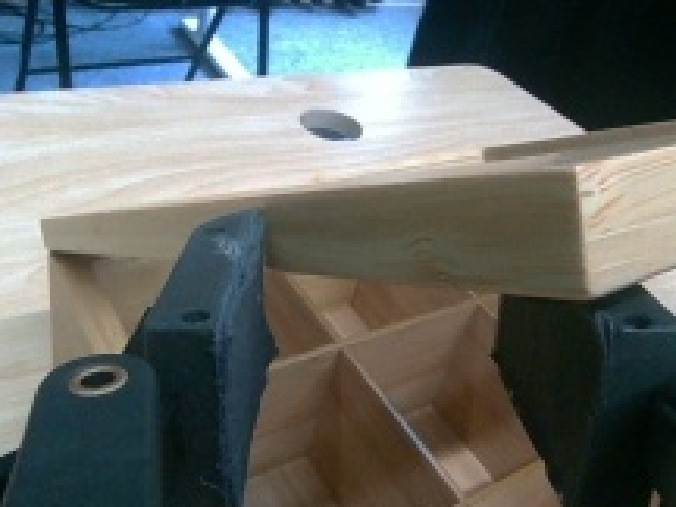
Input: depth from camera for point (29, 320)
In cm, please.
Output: 31.4 cm
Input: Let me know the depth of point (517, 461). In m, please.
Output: 0.287 m
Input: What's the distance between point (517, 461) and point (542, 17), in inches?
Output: 54.9 in
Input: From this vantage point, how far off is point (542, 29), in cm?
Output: 151.4 cm
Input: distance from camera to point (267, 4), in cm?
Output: 138.8 cm
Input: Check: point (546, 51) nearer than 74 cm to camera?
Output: Nope
